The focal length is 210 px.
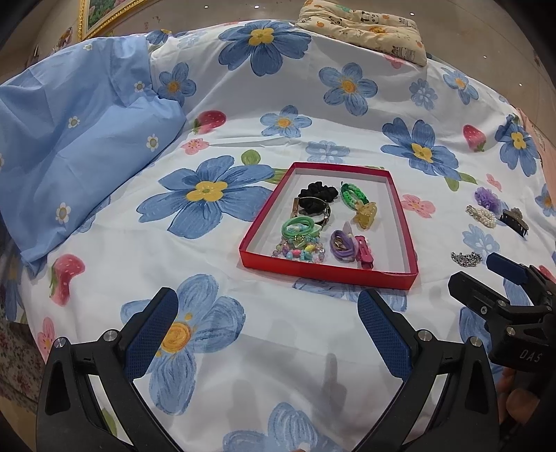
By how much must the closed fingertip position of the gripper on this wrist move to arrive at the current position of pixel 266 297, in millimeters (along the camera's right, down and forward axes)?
(-1, 27, 57)

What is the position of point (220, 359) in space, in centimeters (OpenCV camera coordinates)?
(-3.6, 9.8, 13.6)

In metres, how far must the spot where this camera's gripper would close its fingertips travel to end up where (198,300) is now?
0.091

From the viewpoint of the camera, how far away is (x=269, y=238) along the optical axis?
0.301 m

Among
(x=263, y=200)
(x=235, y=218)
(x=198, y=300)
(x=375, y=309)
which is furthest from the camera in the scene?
(x=263, y=200)

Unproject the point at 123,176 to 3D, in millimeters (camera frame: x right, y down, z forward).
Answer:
(-365, -131, 440)

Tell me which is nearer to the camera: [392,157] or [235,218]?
[235,218]

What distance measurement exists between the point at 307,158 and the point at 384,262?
13.71 inches

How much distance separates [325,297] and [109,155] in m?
0.552

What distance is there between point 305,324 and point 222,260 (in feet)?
0.487

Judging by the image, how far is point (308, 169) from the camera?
455 millimetres

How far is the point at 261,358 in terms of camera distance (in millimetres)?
137

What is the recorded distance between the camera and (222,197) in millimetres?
391

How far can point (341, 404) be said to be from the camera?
11.0 cm

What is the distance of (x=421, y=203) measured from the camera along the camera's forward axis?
0.337 meters

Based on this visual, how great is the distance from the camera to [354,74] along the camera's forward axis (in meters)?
0.474

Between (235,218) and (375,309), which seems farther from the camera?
(235,218)

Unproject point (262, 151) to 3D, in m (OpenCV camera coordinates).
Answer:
(-0.014, -0.200, 0.527)

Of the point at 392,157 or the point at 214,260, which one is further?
the point at 392,157

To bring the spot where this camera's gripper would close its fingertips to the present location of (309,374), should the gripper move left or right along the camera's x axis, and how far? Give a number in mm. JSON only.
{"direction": "right", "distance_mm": 30}

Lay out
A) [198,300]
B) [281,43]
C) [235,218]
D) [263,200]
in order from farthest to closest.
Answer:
[281,43] → [263,200] → [235,218] → [198,300]

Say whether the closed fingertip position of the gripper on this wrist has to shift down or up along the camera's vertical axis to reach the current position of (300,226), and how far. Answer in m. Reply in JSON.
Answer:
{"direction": "up", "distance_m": 0.038}

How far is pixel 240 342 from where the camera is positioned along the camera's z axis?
146 mm

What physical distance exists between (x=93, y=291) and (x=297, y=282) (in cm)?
26.4

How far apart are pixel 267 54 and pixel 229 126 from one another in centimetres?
25.6

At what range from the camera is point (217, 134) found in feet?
1.925

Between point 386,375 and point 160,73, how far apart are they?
0.929 metres
